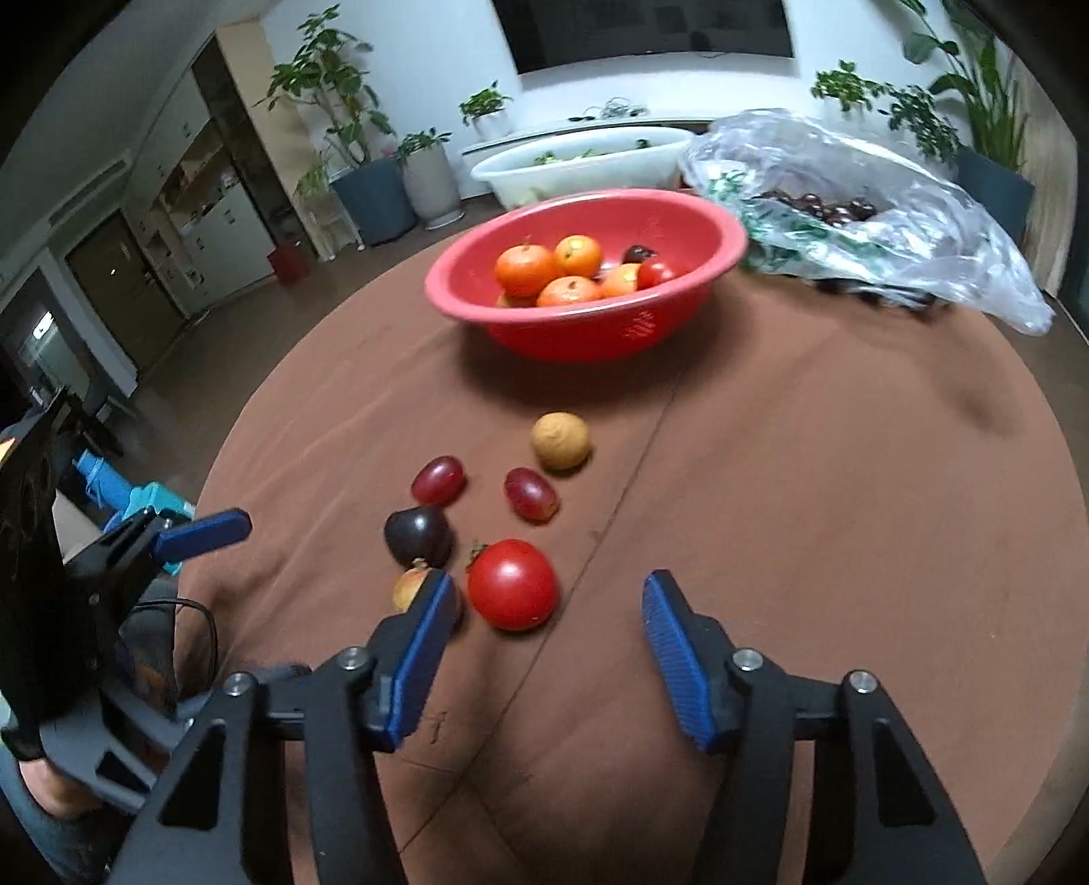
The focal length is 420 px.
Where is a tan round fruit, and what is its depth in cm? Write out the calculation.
Position in the image: (560, 441)
Edges: (533, 450), (590, 436)
Size in the image = √((590 - 533)² + (450 - 436)²) = 59 px
Actual size ≈ 2.5 cm
Depth = focal length · actual size / size in the image = 420 · 2.5 / 59 = 17.8 cm
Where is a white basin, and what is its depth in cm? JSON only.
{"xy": [586, 164], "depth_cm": 26.7}
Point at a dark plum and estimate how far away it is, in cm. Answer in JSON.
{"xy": [417, 535], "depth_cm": 16.3}
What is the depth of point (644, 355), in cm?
22.7
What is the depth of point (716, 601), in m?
0.137
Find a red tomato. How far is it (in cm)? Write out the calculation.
Position in the image: (512, 584)
Edges: (513, 538), (513, 633)
Size in the image = 633 - 538 = 95 px
Actual size ≈ 3.4 cm
Depth = focal length · actual size / size in the image = 420 · 3.4 / 95 = 15.0 cm
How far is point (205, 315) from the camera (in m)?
3.236
